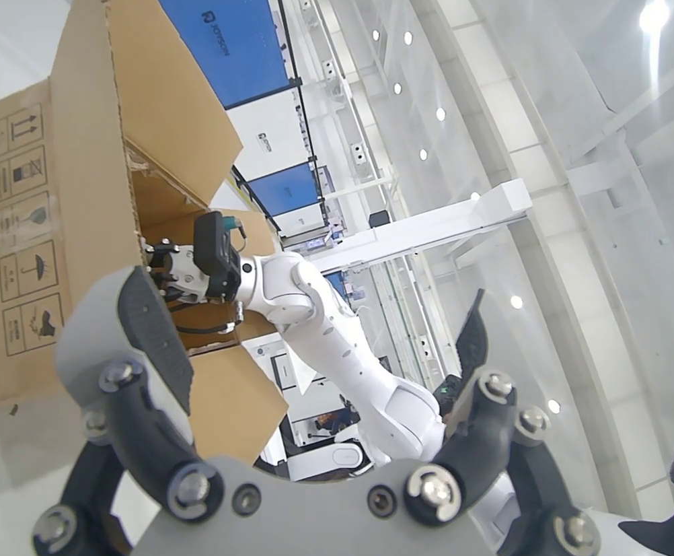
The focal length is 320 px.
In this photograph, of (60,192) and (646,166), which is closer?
(60,192)

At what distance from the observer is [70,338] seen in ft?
0.24

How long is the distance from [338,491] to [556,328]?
6.04 m

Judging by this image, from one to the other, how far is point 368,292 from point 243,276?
22.818 ft

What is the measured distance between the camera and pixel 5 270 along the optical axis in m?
0.19

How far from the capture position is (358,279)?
7.36 meters

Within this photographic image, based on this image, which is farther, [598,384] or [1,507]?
[598,384]

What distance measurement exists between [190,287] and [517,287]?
236.07 inches

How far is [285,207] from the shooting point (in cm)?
503.4

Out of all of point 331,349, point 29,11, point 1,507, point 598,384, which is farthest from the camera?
point 598,384

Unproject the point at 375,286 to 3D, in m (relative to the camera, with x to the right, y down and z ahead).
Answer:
(0.870, 0.186, 7.322)

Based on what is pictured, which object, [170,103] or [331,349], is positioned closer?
[170,103]

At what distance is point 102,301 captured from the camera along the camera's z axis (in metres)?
0.08

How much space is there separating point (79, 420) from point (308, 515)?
433 millimetres

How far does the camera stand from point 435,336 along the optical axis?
22.502 ft

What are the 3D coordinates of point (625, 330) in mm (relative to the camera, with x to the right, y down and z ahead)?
(3831, 707, 4324)

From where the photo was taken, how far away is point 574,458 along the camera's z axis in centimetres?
497.1

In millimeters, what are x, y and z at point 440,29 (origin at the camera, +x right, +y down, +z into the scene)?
(1703, -4071, 5171)

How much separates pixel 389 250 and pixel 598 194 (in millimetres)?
3029

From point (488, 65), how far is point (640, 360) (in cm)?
461.8

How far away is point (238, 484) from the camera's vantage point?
0.06 meters

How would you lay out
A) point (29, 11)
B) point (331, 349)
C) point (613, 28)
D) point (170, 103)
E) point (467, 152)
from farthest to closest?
point (467, 152), point (613, 28), point (29, 11), point (331, 349), point (170, 103)

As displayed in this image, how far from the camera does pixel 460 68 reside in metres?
5.09
